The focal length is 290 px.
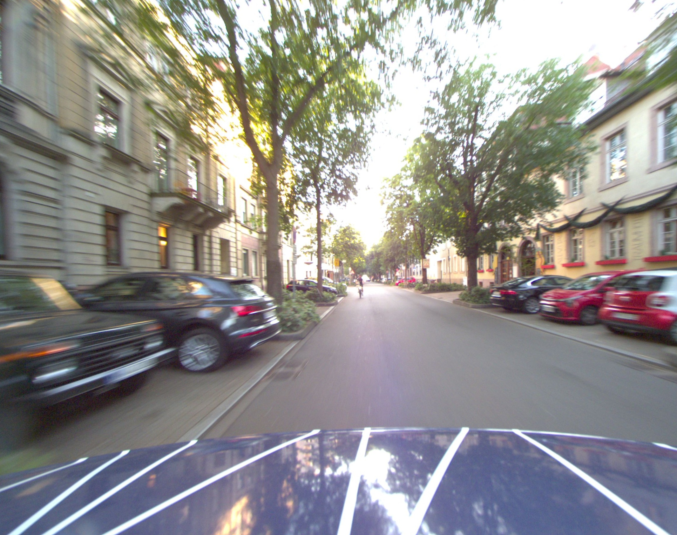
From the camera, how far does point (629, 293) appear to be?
574 cm

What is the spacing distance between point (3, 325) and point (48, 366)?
4.26ft

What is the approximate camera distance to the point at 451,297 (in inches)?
750

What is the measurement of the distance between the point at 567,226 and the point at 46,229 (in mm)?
21358

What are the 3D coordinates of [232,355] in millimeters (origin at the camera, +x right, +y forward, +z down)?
(-1634, 4680, 1394)

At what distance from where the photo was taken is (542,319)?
8493 mm

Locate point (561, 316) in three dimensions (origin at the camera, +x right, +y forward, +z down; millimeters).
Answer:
(6433, 7597, 1421)

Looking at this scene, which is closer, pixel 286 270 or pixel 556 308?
pixel 556 308

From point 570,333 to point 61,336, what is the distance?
33.1 ft

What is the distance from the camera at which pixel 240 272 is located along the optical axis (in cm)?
1965

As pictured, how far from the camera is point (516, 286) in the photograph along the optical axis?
10.00 metres

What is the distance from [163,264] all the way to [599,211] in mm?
20273

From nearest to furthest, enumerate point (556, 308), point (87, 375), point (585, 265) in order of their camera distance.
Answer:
point (87, 375) → point (556, 308) → point (585, 265)

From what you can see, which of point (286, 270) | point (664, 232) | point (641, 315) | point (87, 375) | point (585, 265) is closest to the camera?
point (87, 375)

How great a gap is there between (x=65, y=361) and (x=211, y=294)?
224cm

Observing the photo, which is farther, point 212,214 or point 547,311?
point 212,214

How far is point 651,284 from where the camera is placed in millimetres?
5341

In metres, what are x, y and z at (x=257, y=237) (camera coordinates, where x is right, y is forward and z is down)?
(-6.08, 23.34, -2.20)

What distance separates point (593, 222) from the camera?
42.4 feet

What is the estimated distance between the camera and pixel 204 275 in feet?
51.4

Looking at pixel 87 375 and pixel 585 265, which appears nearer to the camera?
pixel 87 375

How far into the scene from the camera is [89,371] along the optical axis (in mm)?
3051

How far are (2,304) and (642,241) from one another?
58.5 feet
